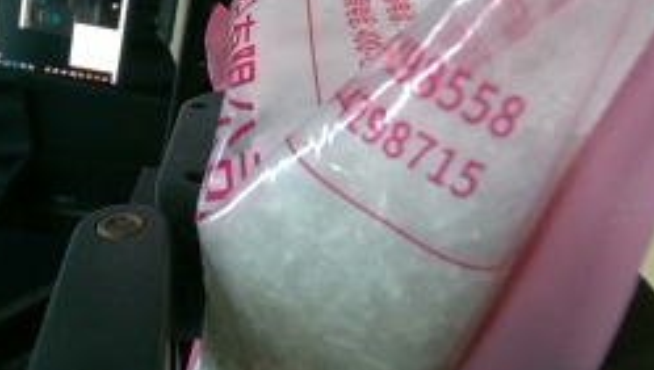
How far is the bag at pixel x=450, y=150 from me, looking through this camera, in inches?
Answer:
~2.5 inches
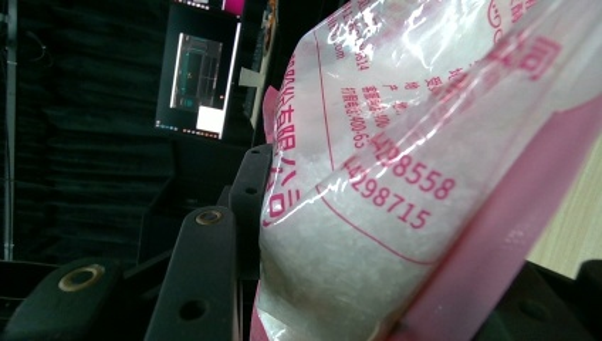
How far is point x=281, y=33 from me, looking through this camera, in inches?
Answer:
~47.4 inches
